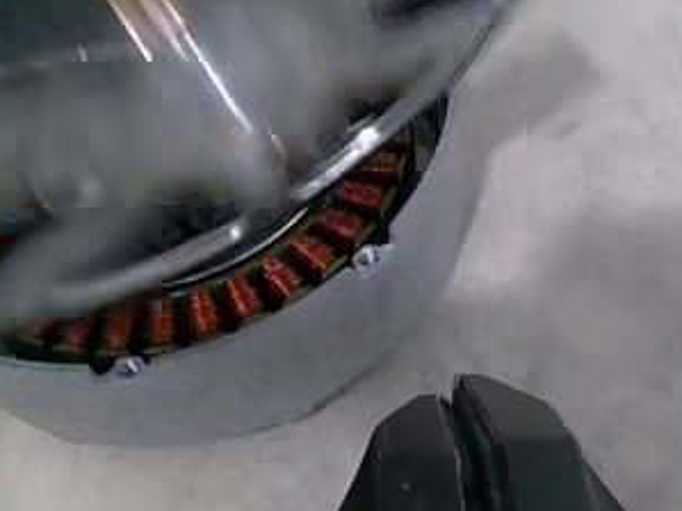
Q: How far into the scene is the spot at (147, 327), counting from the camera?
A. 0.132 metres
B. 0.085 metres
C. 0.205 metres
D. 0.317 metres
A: A
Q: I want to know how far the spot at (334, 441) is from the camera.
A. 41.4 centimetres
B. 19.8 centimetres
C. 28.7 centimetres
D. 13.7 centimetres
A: D
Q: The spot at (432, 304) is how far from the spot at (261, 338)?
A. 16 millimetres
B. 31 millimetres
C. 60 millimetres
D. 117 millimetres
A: B
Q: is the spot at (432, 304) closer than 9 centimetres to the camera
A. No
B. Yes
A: A
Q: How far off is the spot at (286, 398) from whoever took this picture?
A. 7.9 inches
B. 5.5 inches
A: B
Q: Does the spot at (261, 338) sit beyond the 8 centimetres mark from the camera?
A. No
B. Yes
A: B
